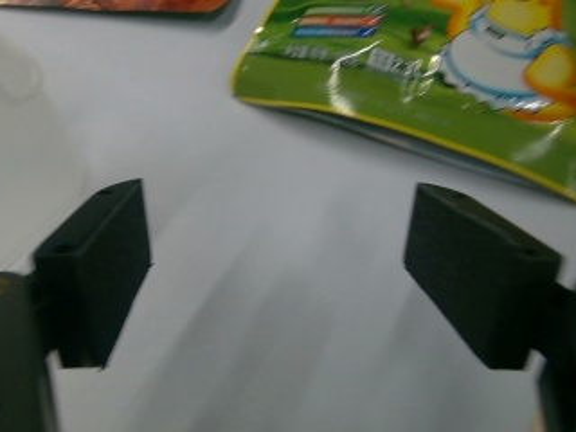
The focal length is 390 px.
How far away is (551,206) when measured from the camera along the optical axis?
15.6cm

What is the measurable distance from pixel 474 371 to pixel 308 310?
53 mm

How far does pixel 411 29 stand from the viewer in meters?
0.166

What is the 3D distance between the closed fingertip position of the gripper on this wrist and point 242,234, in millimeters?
38

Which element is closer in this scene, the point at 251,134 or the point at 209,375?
the point at 209,375

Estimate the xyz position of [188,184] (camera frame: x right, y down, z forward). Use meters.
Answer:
(-0.041, -0.013, 0.157)

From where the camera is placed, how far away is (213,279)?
5.39 inches

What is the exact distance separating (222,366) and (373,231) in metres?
0.072

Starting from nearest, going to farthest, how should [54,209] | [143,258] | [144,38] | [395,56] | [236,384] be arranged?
[143,258] < [236,384] < [54,209] < [395,56] < [144,38]

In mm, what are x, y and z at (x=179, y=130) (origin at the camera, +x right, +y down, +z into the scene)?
(-49, -38, 171)

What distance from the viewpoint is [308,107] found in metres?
0.164

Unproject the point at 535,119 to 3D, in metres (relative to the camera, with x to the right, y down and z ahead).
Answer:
(0.092, -0.036, 0.154)

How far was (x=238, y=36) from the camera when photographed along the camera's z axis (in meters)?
0.202

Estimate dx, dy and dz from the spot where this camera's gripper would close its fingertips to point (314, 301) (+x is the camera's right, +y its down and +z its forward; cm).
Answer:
(0.9, 2.7, 2.2)

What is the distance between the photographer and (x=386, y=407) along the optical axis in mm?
119

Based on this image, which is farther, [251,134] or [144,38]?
[144,38]

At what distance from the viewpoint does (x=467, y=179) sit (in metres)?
0.161

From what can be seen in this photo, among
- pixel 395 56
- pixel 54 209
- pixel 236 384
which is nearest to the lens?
pixel 236 384

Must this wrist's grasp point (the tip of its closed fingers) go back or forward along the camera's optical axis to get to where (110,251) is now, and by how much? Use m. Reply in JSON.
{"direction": "back", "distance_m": 0.033}

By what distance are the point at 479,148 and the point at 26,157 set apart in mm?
166

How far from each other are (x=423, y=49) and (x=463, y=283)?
111 mm

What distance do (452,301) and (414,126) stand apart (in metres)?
0.082

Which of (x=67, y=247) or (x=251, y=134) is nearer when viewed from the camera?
(x=67, y=247)

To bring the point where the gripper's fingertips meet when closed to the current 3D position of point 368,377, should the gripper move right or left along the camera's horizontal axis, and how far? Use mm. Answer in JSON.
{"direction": "right", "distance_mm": 25}

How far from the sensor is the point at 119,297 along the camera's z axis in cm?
8.4

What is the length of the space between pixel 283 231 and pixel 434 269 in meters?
0.062

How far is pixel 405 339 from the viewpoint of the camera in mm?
129
